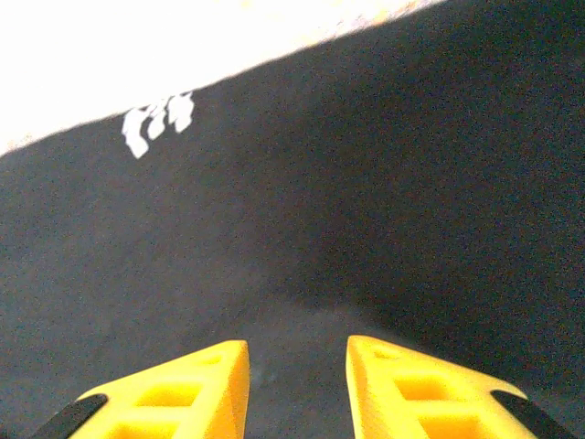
1. Quick one: how much further out is the surface at (188, 115) than the surface at (516, 192) (millimetres)?
25 millimeters
2. Quick one: how much further out is the surface at (73, 111) than the surface at (374, 223) (millimetres)?
26 millimeters
3. Estimate the true distance between the surface at (374, 223) and the surface at (209, 279). Report lengths in millimetres.
62 millimeters
4. How much distance separates the camera from the surface at (93, 99) (millimetres)?
121 millimeters
5. What's the camera's distance to the surface at (209, 279) (millimetres)?
126 millimeters
6. Checking: how far is the surface at (136, 86) from my camera right now (millimetres)?
114 millimeters
